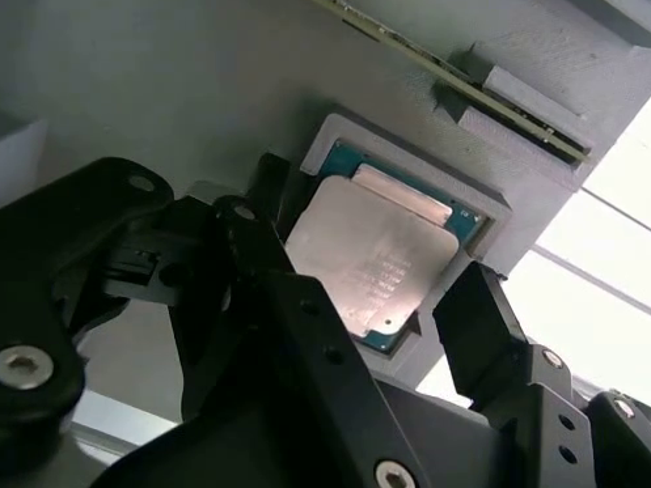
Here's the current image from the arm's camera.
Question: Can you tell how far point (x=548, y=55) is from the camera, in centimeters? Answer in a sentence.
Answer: Point (x=548, y=55) has a depth from the camera of 13.2 centimeters.

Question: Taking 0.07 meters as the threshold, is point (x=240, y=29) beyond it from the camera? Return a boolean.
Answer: True

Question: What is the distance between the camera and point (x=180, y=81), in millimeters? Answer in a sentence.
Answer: In camera coordinates, point (x=180, y=81) has a depth of 140 millimeters.

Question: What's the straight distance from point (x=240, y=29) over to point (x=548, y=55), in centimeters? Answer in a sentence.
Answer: distance from point (x=240, y=29) to point (x=548, y=55) is roughly 7.9 centimeters

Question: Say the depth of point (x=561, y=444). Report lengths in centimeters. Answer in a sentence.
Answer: From where the picture was taken, point (x=561, y=444) is about 8.3 centimeters away.

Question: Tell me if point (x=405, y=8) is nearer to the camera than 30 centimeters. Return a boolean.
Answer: True

